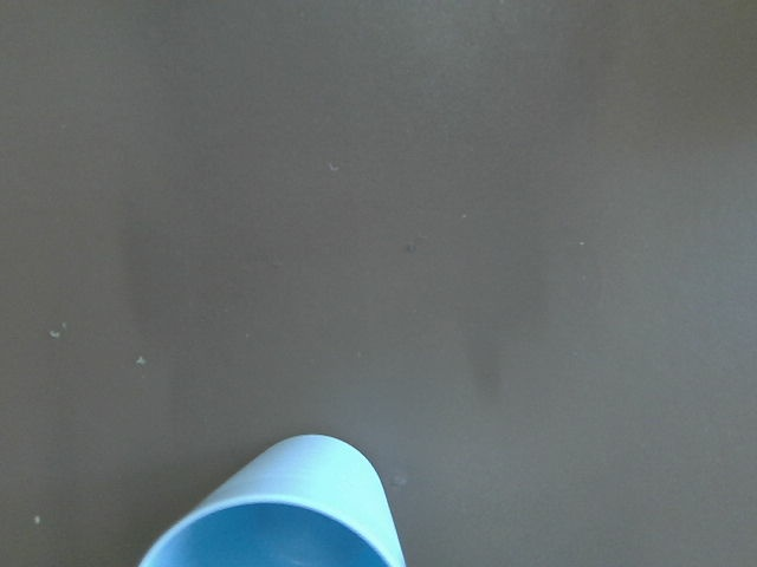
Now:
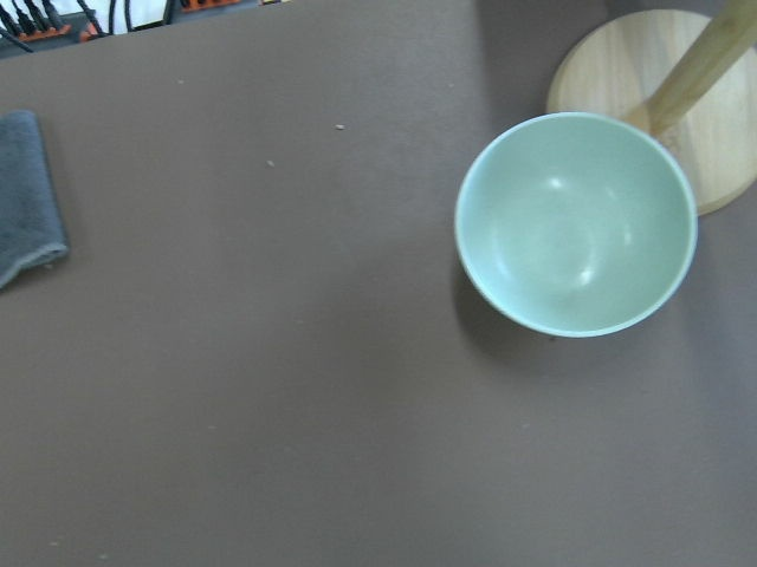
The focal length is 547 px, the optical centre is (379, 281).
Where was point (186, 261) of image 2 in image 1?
out of view
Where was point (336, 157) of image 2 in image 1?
out of view
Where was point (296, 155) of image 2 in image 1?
out of view
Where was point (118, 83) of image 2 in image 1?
out of view
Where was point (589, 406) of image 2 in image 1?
out of view
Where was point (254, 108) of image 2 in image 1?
out of view
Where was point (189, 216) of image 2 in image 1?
out of view
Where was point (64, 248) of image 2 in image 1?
out of view
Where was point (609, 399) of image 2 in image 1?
out of view
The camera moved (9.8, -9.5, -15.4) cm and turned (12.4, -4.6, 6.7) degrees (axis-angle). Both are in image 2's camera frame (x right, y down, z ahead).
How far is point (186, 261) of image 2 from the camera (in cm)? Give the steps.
Same point in image 1: out of view, so can't triangulate
Estimated depth ≈ 39.9 cm
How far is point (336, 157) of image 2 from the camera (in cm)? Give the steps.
Same point in image 1: out of view, so can't triangulate
Estimated depth ≈ 40.1 cm
